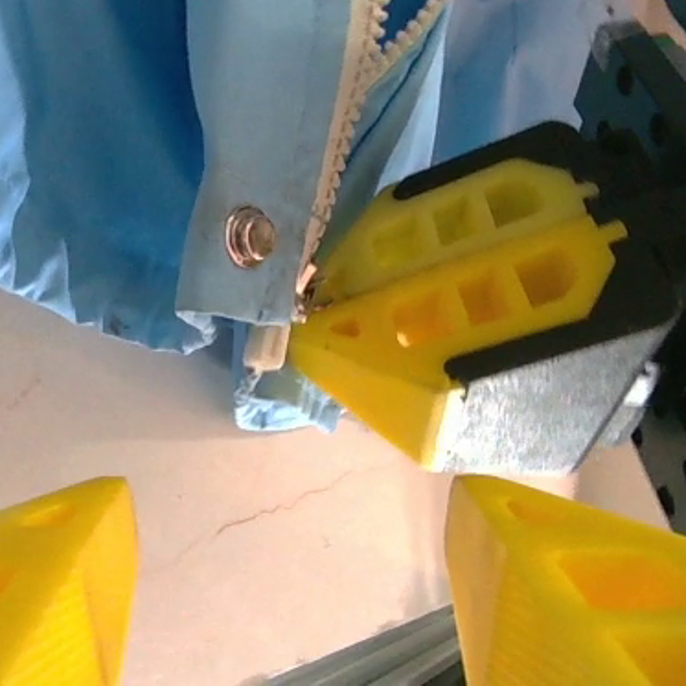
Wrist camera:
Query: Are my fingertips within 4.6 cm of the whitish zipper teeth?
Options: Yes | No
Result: No
